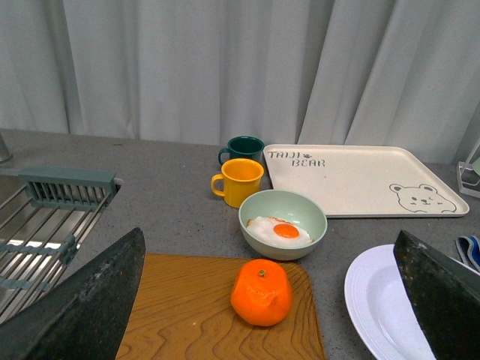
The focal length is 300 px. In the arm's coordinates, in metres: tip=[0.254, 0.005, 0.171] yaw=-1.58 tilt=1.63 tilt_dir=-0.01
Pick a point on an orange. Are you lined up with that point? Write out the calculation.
Orange: at (260, 298)
Spot straight below the gripper: below the picture
Gap right in the picture ≈ 0.019 m
Gap up in the picture ≈ 0.154 m
Picture right, in the arm's axes = (cos(yaw), sin(yaw)) = (cos(-1.58), sin(-1.58)) = (-0.009, -1.000)
Picture up, in the arm's axes = (-sin(yaw), cos(yaw)) = (1.000, -0.009)
Move = gap right · picture right + gap up · picture up = 0.019 · (-0.009, -1.000) + 0.154 · (1.000, -0.009) = (0.154, -0.020) m
New position = tip + move = (0.254, 0.005) + (0.154, -0.020) = (0.408, -0.015) m
Length of the move = √(0.154² + (-0.020)²) = 0.155 m
Lined up (within 0.02 m)? 0.155 ≥ 0.02, so no
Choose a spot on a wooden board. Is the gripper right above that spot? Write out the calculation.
Wooden board: at (184, 318)
Spot straight below the gripper: below the picture
Gap right in the picture ≈ -0.071 m
Gap up in the picture ≈ 0.166 m
Picture right, in the arm's axes = (cos(yaw), sin(yaw)) = (cos(-1.58), sin(-1.58)) = (-0.009, -1.000)
Picture up, in the arm's axes = (-sin(yaw), cos(yaw)) = (1.000, -0.009)
Move = gap right · picture right + gap up · picture up = -0.071 · (-0.009, -1.000) + 0.166 · (1.000, -0.009) = (0.167, 0.070) m
New position = tip + move = (0.254, 0.005) + (0.167, 0.070) = (0.421, 0.075) m
Length of the move = √(0.167² + 0.070²) = 0.181 m
Lined up (within 0.02 m)? 0.181 ≥ 0.02, so no
